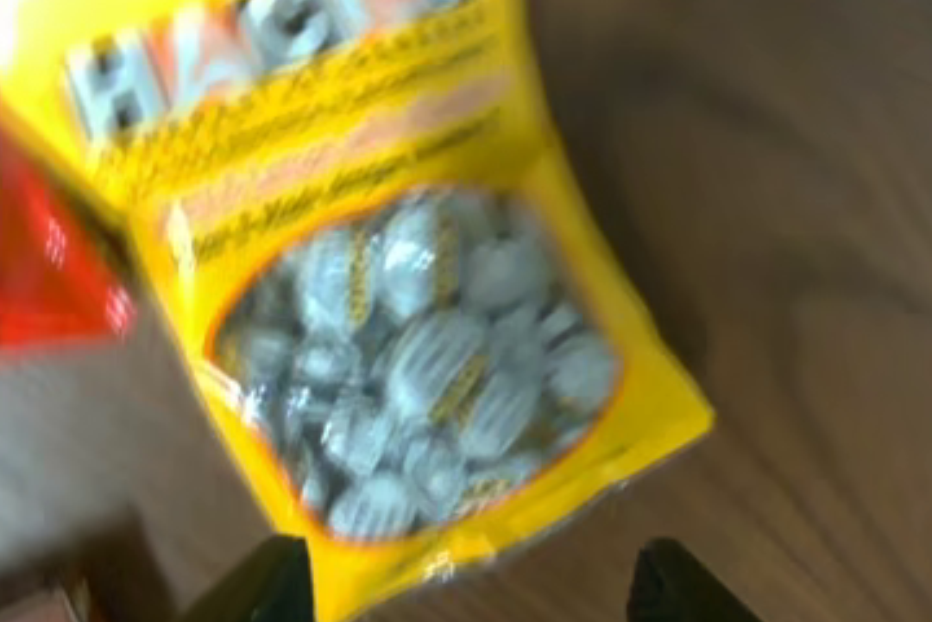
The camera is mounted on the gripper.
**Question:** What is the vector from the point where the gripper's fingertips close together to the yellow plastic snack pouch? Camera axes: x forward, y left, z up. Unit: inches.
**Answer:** (3.0, 1.6, 3.2)

